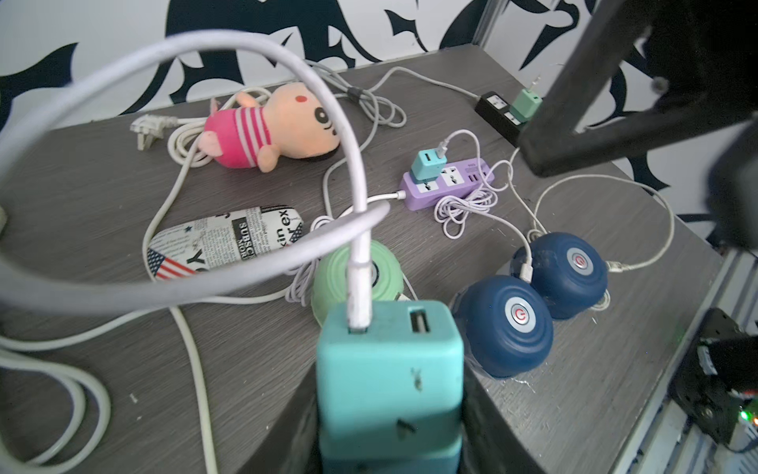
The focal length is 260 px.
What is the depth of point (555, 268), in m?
0.284
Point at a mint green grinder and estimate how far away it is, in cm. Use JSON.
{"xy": [330, 280], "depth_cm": 21.9}
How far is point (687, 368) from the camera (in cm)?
36.5
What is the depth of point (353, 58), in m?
0.597
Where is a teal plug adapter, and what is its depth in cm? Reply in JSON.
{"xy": [388, 372], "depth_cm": 7.0}
